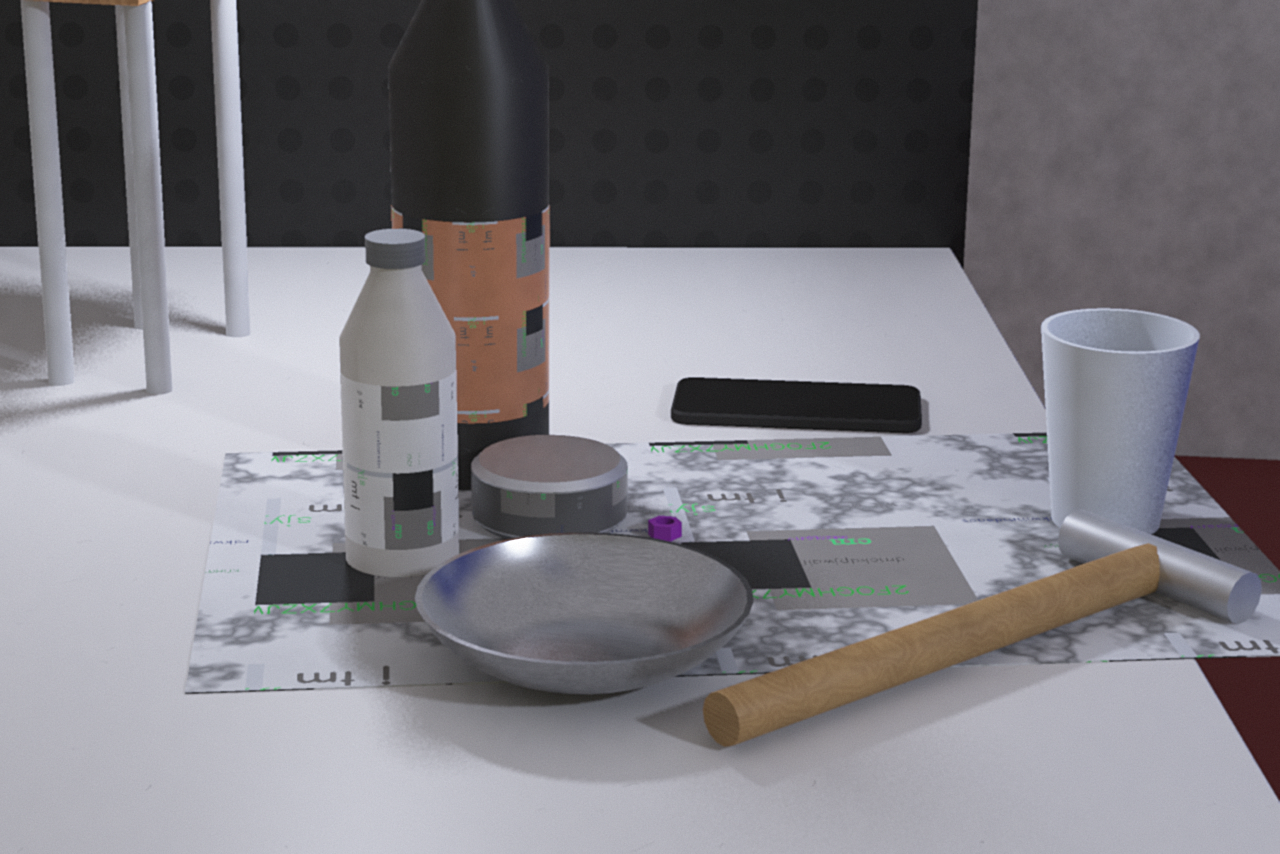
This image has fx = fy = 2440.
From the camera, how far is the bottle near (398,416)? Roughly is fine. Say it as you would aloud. One thousand two hundred twenty-three millimetres.
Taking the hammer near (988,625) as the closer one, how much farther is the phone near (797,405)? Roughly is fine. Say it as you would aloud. Three hundred forty-six millimetres.
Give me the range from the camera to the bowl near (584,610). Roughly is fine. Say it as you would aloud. One thousand one hundred ninety-eight millimetres.
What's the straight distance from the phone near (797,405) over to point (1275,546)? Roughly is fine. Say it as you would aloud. Two thousand three hundred sixty-nine millimetres.
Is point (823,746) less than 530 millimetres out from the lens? No.
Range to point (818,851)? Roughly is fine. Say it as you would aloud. Nine hundred eighty-five millimetres.
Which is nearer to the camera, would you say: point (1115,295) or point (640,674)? Point (640,674).
